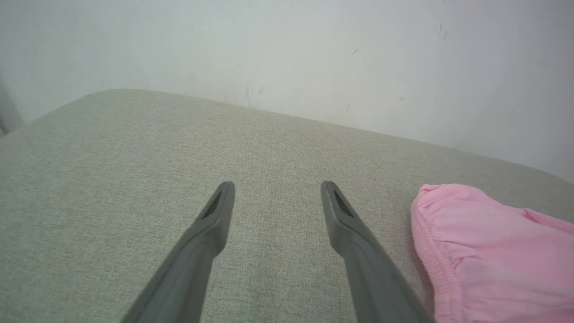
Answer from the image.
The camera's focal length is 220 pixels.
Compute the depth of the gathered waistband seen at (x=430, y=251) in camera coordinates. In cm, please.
17.8 centimeters.

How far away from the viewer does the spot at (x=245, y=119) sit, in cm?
36.5 centimeters.

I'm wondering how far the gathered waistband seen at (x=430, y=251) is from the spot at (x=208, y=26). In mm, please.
553 millimeters.

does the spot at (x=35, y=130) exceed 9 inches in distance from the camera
Yes.

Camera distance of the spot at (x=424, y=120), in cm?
57.6 centimeters.

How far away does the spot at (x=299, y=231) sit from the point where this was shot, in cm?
19.7 centimeters.

